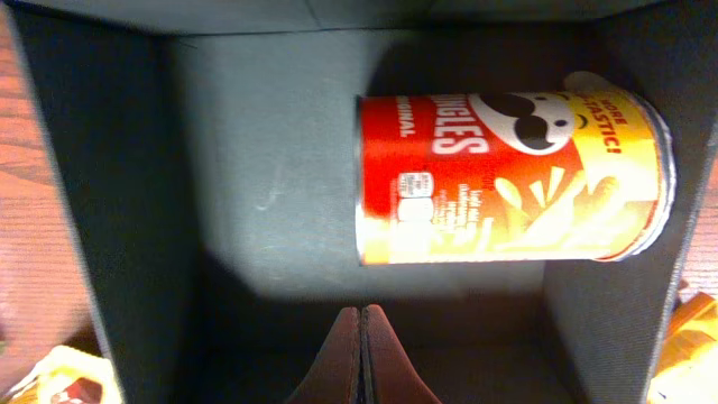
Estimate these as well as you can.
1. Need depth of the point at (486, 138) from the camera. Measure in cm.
11.8 centimeters.
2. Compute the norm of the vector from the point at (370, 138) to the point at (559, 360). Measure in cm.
~16.3 centimeters
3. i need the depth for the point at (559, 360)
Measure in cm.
The camera is 19.0 centimeters from the point at (559, 360).
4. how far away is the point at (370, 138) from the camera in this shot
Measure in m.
I'd estimate 0.117 meters.
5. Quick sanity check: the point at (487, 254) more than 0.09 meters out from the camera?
Yes.
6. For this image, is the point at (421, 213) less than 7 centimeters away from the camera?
No.
